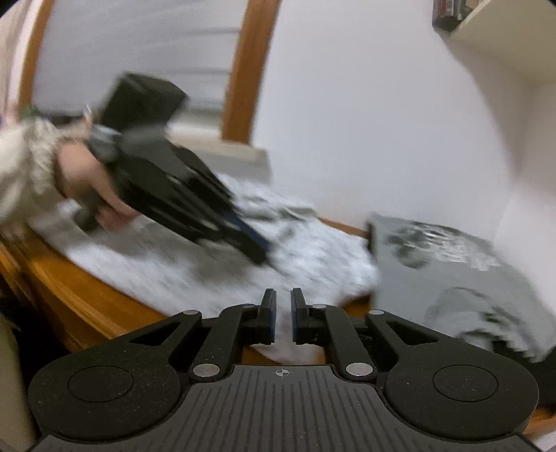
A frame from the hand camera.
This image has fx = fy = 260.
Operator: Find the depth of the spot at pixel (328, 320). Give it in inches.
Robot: 3.4in
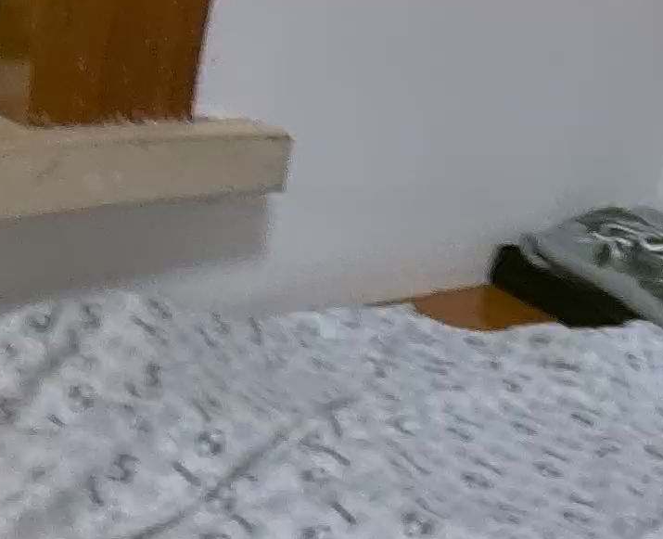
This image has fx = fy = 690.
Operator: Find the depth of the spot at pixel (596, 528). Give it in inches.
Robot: 9.4in
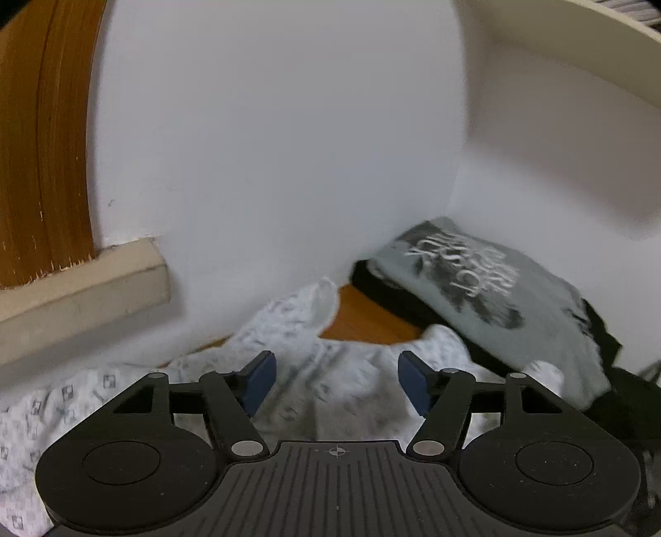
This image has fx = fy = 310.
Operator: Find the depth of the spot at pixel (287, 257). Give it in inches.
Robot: 11.2in
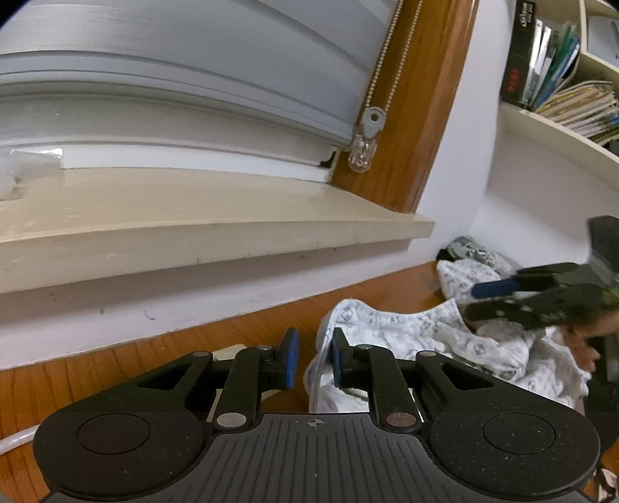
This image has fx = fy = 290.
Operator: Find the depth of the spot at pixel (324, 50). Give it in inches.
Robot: 10.2in
